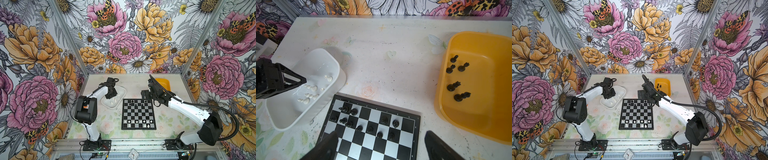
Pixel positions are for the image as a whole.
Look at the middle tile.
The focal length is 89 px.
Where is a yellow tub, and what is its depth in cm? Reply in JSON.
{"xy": [484, 111], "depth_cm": 23.9}
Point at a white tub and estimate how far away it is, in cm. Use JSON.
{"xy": [320, 59], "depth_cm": 35.2}
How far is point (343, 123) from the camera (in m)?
0.267
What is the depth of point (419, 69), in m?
0.306
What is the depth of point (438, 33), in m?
0.339
